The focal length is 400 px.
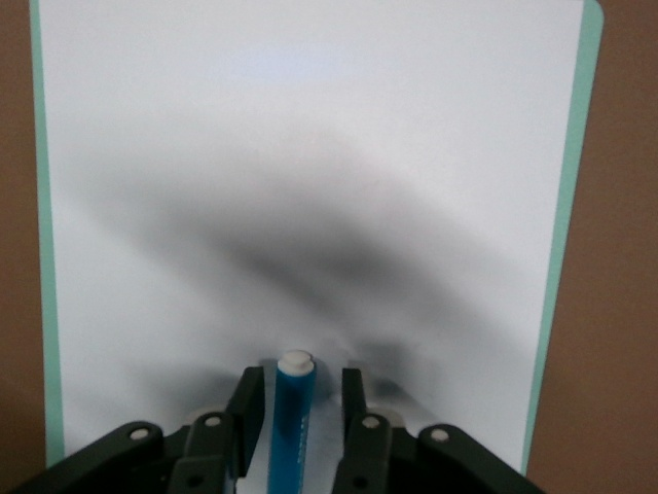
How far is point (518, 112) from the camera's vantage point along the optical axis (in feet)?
0.52

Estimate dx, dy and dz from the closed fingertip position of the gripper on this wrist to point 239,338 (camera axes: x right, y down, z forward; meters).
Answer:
(-0.030, -0.021, 0.010)

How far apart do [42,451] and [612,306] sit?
0.875ft

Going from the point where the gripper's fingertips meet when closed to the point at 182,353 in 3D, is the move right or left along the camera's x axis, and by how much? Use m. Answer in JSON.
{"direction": "left", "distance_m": 0.055}

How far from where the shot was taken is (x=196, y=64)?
15.9 cm

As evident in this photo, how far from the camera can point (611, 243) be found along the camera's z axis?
16.8 cm

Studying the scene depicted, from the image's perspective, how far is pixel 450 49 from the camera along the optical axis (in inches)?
6.17

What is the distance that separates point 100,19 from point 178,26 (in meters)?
0.03

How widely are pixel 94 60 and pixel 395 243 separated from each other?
0.470ft

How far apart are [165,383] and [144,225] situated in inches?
2.79

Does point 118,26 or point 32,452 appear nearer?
point 118,26

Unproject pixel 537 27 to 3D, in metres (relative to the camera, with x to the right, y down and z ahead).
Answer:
(0.081, -0.087, 0.155)

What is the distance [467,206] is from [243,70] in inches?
4.20

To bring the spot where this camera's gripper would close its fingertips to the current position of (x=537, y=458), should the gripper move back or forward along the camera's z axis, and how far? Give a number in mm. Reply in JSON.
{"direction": "forward", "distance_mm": 19}

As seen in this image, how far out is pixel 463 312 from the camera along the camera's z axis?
172mm

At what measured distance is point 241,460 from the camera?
4.87 inches

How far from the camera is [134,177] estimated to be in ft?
0.54

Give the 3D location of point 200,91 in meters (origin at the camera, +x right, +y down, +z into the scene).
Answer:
(-0.053, -0.064, 0.160)

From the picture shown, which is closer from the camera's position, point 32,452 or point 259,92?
point 259,92

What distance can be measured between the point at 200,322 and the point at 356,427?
89 mm

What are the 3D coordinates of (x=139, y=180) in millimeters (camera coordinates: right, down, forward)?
(-80, -28, 165)

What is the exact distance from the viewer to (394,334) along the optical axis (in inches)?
6.82

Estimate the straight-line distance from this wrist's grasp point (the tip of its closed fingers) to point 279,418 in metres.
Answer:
0.02

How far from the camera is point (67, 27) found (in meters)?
0.16
